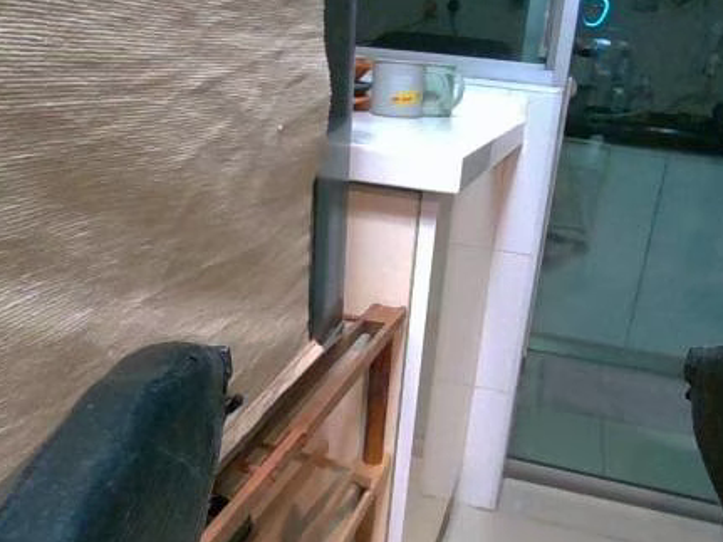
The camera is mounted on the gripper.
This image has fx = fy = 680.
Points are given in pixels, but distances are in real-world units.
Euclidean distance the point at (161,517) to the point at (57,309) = 19.9 centimetres.
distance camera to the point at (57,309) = 25.1 centimetres.
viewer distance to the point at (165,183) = 29.9 centimetres.
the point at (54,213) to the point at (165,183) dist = 6.1 centimetres.
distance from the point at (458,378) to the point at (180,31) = 74.9 centimetres.
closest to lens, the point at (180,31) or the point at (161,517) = The point at (161,517).
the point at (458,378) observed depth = 96.3 centimetres.
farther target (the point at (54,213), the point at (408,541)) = The point at (408,541).
